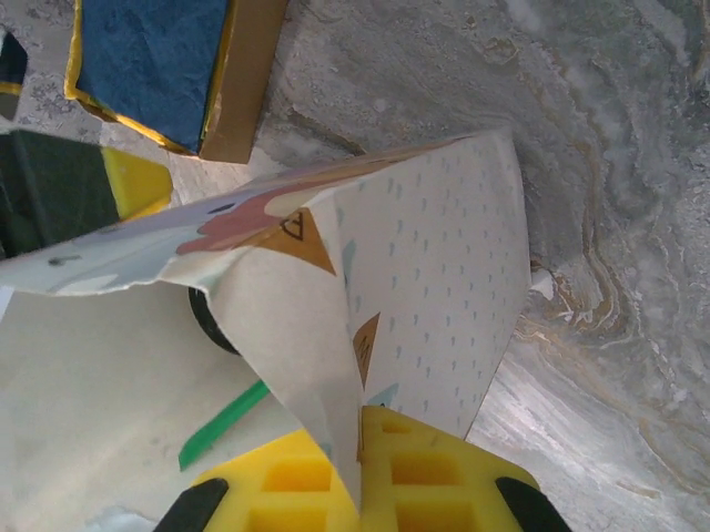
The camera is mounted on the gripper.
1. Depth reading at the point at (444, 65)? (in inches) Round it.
12 in.
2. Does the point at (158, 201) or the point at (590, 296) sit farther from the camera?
The point at (590, 296).
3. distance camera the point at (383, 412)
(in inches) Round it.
3 in.
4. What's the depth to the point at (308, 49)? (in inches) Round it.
14 in.
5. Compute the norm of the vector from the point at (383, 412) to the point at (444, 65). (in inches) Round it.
11 in.
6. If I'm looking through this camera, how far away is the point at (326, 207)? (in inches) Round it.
3 in.
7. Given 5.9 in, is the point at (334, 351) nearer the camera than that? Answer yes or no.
Yes.
